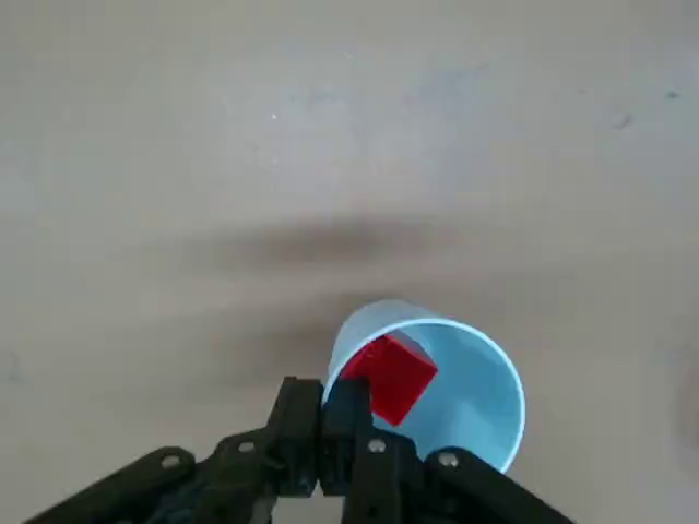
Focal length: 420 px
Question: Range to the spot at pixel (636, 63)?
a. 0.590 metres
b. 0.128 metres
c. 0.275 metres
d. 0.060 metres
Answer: c

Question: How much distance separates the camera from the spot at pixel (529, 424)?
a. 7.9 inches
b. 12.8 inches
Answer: b

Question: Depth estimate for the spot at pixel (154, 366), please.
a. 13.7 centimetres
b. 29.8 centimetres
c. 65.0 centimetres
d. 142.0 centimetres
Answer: b

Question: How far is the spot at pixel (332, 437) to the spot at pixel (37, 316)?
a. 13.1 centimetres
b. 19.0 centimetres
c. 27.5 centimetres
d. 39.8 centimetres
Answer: c

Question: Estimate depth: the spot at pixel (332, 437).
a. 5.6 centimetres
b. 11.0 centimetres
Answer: b

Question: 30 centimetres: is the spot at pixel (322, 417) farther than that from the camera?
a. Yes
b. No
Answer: b

